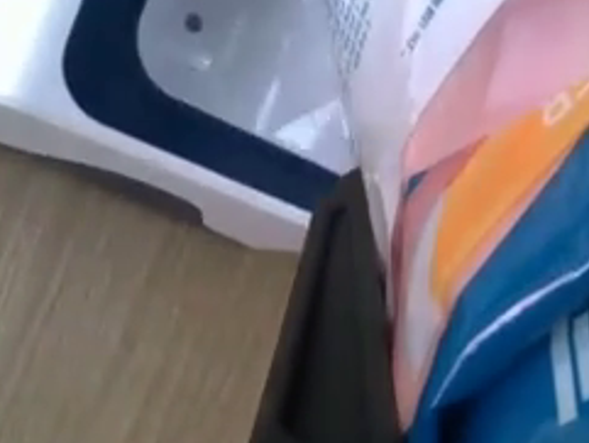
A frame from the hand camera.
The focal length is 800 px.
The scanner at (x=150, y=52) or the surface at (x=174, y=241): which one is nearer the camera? Should be the scanner at (x=150, y=52).
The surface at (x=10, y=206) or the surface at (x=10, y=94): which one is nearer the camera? Should be the surface at (x=10, y=94).
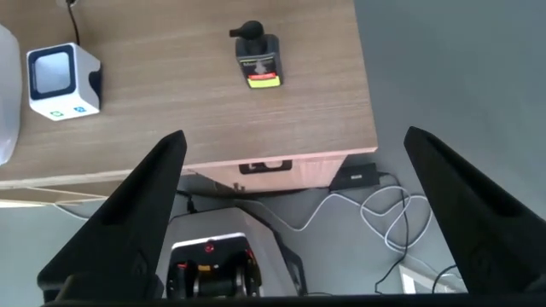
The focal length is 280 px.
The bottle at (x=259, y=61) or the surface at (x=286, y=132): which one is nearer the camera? Should be the bottle at (x=259, y=61).
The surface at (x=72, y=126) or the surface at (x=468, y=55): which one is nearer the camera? Should be the surface at (x=72, y=126).
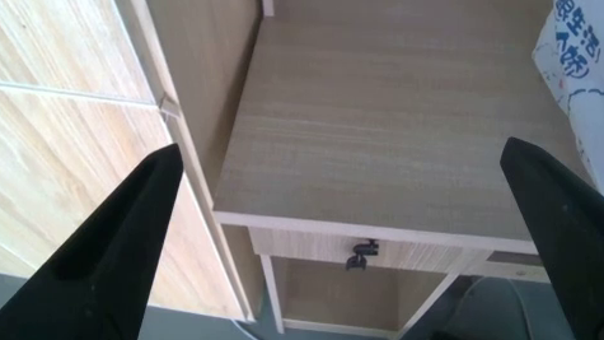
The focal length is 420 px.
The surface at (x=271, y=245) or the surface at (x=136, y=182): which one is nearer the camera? Should be the surface at (x=136, y=182).
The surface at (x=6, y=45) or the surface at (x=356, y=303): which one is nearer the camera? Should be the surface at (x=6, y=45).
